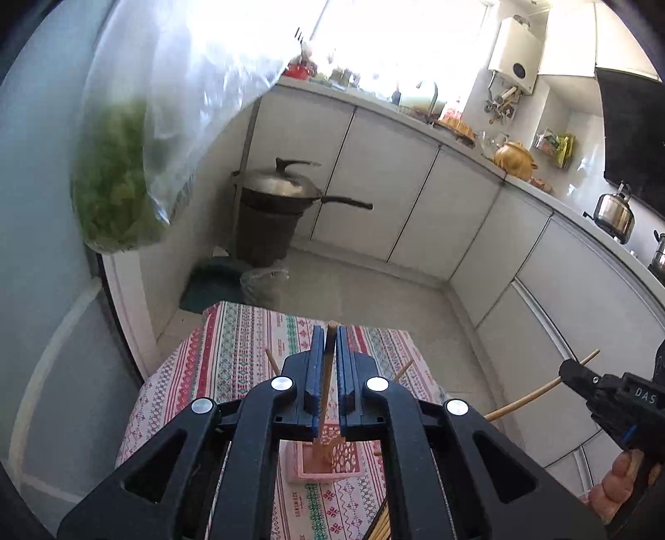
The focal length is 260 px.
> Which has the lower depth value, the pink holder at (322,465) or the tablecloth at (233,345)?
the pink holder
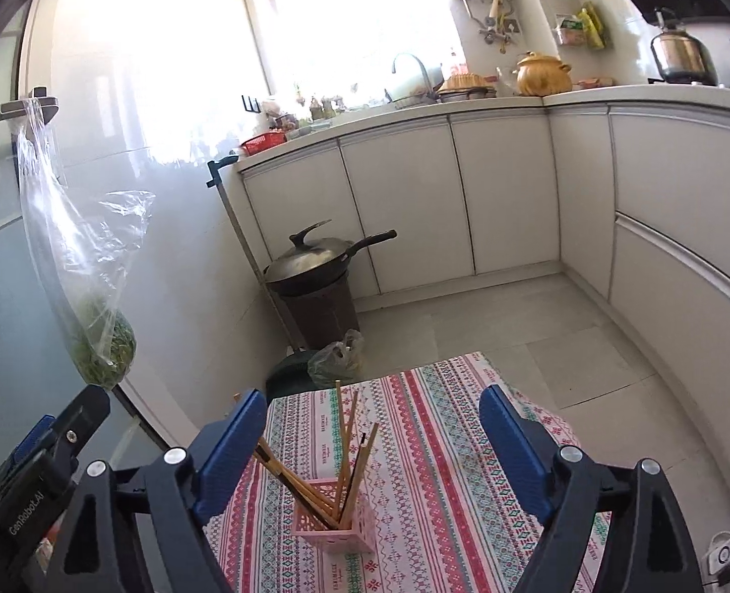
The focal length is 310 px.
> Which has the lower depth value, the surface at (439,196) or the surface at (570,379)?
the surface at (570,379)
